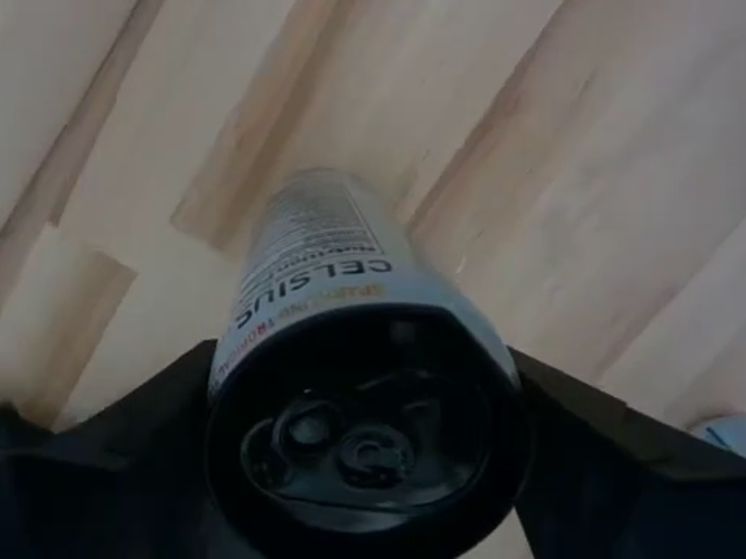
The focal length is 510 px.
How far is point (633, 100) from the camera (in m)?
0.225
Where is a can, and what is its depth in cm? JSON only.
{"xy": [369, 444], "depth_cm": 8.5}
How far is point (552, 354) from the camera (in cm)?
26.2
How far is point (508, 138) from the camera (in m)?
0.227
